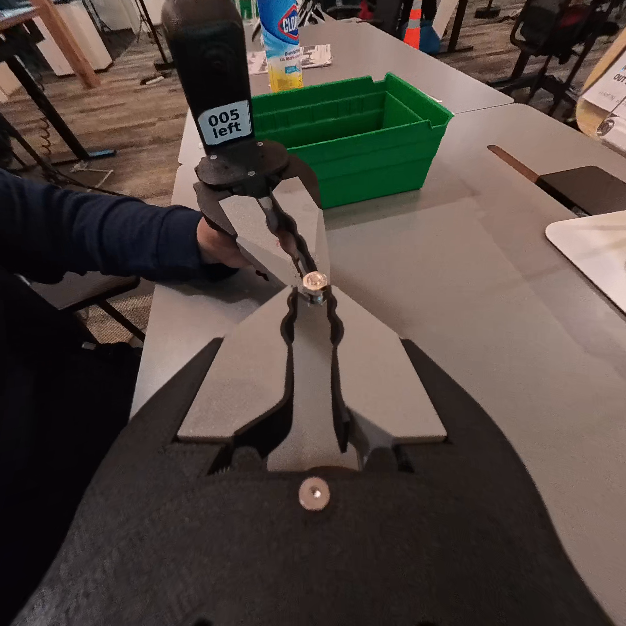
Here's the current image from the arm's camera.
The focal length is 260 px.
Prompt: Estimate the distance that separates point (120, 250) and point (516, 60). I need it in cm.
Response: 458.2 cm

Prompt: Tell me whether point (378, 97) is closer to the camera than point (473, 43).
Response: yes

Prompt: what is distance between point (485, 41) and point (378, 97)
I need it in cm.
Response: 487.7 cm

